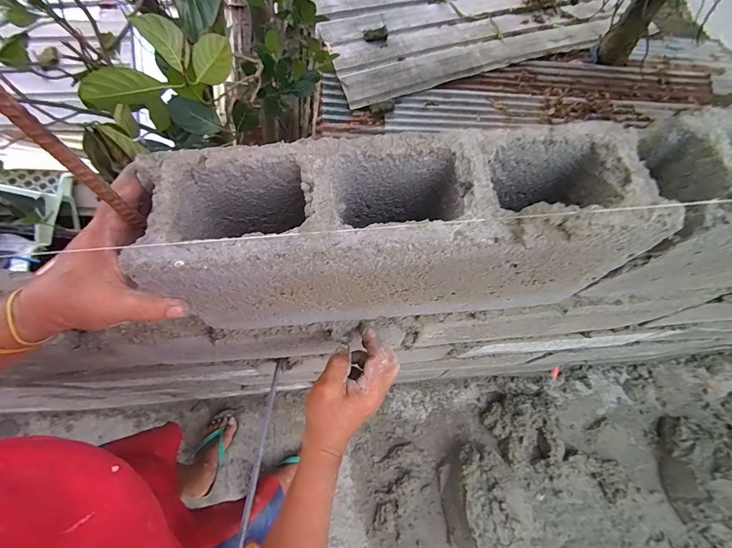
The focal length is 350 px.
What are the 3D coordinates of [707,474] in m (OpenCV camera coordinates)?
(1.075, 0.632, 1.109)

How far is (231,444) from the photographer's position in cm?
119.5

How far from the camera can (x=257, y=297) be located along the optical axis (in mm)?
307

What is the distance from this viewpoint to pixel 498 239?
239mm

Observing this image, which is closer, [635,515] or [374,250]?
[374,250]

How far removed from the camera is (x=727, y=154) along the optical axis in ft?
0.820

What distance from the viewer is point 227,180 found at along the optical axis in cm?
27.0

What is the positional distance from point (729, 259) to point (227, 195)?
0.452 m

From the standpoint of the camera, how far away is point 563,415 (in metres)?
1.236

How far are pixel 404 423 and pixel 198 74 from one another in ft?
3.803

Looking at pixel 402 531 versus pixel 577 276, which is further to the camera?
pixel 402 531

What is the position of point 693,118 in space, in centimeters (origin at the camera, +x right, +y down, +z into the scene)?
(24.5, -11.7, 26.4)

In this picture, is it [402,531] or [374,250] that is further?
[402,531]

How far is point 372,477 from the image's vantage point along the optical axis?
1.163m

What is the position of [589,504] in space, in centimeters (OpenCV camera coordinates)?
(72.5, 74.9, 114.6)

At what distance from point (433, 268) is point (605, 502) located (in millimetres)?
1361

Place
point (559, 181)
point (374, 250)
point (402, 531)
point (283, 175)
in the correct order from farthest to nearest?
point (402, 531), point (559, 181), point (283, 175), point (374, 250)

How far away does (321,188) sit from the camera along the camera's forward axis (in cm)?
24.8

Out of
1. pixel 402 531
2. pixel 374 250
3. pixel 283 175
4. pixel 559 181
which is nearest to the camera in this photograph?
pixel 374 250

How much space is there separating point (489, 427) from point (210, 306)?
1162mm

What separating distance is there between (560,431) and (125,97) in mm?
1446

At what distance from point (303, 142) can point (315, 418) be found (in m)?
0.269

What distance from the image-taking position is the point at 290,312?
364 mm
